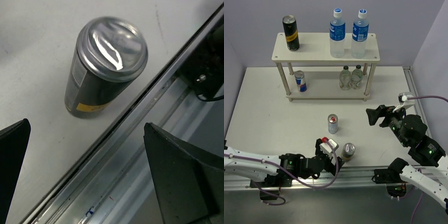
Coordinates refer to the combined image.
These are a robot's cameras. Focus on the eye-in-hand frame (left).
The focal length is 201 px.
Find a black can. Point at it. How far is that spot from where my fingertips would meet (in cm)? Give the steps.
Where the fingertips would meet: at (86, 126), depth ≈ 14.9 cm
Black can: at (107, 70), depth ≈ 14.3 cm
Ahead = object depth - fingertip depth = 14.3 - 14.9 = -0.6 cm
Right of the fingertips ≈ 1.6 cm
Down from the fingertips ≈ -4.0 cm
Distance = √(ahead² + right² + down²) = √((-0.6)² + 1.6² + (-4.0)²) = 4.3 cm
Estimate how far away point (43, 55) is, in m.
0.294
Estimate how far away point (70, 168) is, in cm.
25.8
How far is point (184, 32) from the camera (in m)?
0.348
